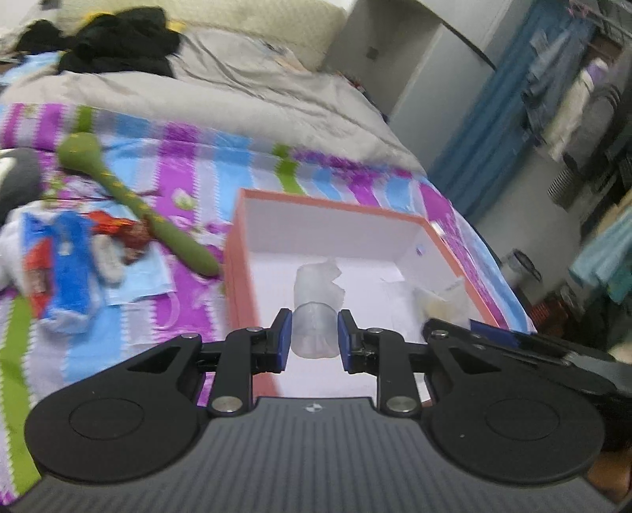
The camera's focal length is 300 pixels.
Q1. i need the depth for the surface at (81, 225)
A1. I'd say 26.6 centimetres.

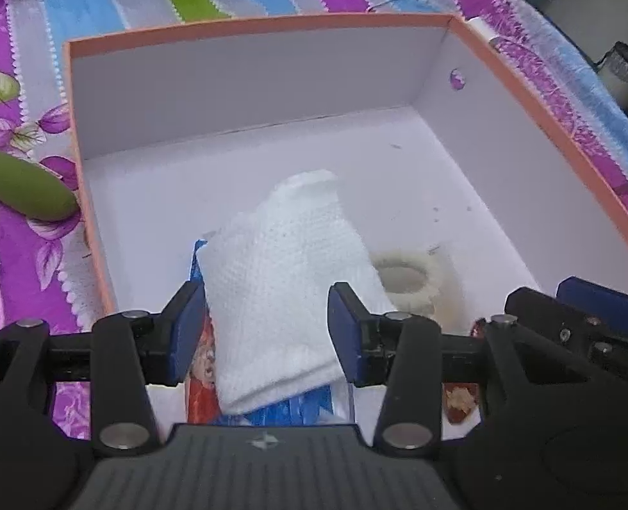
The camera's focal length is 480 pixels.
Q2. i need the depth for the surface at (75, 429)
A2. I'd say 23.6 centimetres.

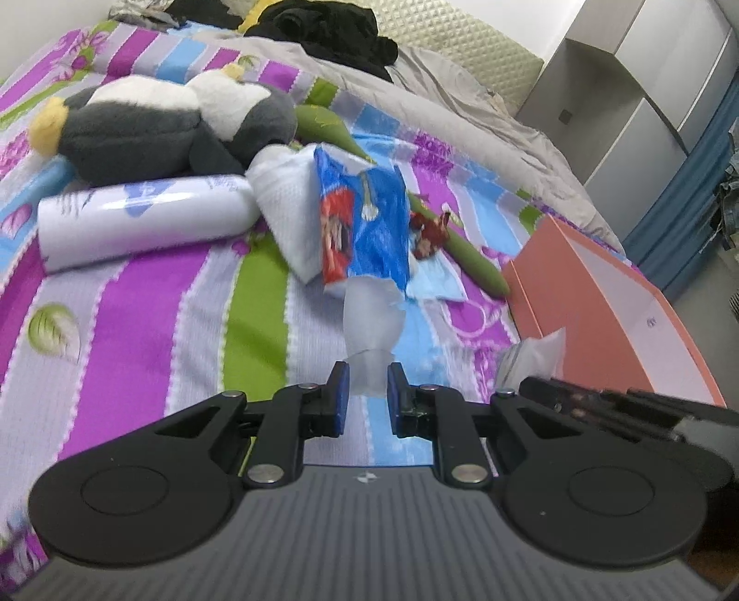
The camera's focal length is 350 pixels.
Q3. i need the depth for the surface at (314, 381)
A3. I'd say 23.5 centimetres.

